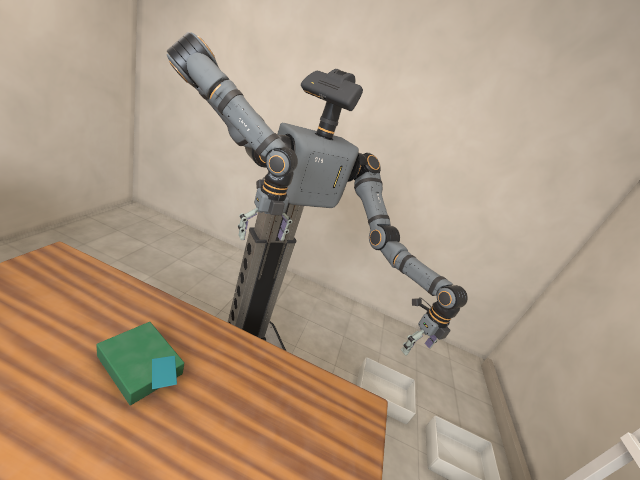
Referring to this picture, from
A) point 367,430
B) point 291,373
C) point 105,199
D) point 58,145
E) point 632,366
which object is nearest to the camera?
point 367,430

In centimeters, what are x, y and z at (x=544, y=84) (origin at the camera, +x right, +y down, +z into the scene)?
(135.8, -94.0, 178.6)

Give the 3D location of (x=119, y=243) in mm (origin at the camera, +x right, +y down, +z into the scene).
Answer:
(-1631, 28, 2402)

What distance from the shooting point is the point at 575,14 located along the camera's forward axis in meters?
1.636

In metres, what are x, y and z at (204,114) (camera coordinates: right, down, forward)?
(-0.958, -1.041, 2.450)

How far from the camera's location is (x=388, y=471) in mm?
1560

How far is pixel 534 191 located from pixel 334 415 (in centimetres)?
199.0

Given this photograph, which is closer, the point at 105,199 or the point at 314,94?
the point at 314,94

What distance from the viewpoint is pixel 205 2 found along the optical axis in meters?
2.123

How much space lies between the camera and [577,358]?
1.734 metres

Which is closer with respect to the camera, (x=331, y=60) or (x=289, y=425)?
(x=289, y=425)

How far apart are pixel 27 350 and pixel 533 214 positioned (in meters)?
2.669

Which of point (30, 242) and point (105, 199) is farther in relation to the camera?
point (105, 199)

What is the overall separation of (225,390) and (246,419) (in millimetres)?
108

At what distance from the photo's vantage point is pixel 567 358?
1.800 metres

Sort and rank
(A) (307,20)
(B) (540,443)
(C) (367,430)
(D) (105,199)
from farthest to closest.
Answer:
(D) (105,199) → (A) (307,20) → (B) (540,443) → (C) (367,430)

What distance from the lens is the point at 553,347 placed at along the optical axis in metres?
1.938

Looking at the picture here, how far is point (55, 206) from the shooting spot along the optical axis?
2.302 meters

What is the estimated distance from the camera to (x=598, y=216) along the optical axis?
196.9 cm

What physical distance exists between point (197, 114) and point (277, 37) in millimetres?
903

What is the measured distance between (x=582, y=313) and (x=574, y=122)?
118.0 centimetres

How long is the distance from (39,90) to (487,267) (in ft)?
10.982

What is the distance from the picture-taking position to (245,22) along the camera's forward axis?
2.102m
